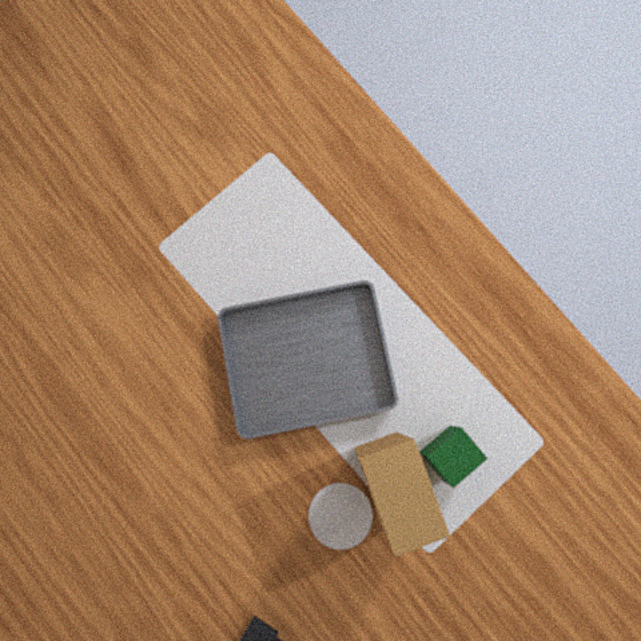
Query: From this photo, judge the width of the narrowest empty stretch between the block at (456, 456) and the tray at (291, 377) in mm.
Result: 70
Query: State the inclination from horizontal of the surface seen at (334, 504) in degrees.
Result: 0
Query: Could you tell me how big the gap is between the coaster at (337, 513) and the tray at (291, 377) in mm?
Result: 84
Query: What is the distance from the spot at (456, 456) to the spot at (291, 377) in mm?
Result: 248
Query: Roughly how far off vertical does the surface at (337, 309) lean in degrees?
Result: 90
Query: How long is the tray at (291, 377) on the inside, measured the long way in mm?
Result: 215
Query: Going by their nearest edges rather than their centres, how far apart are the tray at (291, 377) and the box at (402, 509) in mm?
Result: 32
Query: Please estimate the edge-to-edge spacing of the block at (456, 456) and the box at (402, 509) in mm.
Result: 20
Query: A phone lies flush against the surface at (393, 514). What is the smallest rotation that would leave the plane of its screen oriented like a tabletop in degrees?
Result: 0
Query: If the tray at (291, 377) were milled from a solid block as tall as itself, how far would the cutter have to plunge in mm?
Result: 28
